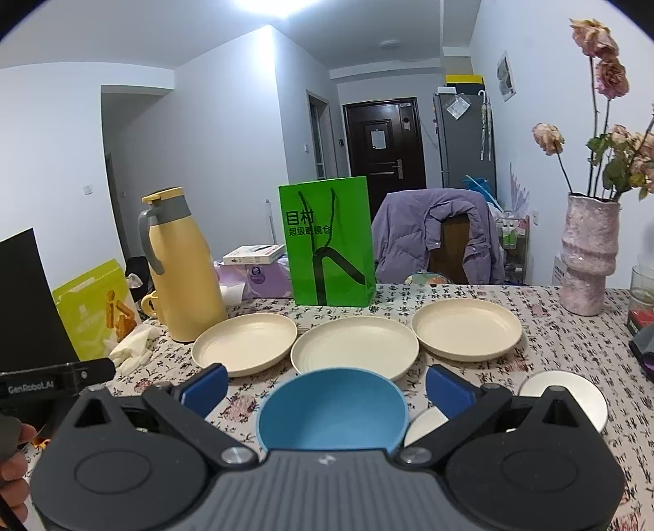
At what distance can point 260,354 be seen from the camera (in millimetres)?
536

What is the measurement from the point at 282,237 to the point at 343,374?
2840mm

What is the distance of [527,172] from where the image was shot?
165.5 cm

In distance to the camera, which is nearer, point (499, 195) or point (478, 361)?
point (478, 361)

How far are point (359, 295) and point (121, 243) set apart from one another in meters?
4.545

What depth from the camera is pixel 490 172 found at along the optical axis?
102.18 inches

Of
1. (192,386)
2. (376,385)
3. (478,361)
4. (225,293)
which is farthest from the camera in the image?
(225,293)

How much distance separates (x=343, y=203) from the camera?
0.597 m

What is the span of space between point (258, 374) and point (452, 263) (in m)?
1.000

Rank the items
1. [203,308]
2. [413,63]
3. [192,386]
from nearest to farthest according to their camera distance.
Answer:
[192,386] < [203,308] < [413,63]

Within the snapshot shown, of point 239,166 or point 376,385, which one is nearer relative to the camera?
point 376,385

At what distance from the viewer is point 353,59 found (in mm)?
3493

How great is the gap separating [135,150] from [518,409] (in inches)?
181.14

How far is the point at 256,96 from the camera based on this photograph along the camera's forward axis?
2532 millimetres

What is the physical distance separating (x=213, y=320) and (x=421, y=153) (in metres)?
4.713

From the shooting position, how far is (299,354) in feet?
1.648

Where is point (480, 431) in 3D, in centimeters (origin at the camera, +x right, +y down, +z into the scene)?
(3.9, 3.5, 6.5)

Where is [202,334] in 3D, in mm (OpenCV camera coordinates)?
(-249, 79, 568)

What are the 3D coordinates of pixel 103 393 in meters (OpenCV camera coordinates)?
(-0.067, 0.030, 0.069)

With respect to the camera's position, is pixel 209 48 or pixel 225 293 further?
pixel 209 48

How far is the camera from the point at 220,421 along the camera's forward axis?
381 millimetres

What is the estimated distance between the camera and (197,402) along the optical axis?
0.322 ft

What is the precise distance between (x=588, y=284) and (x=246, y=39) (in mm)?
3527
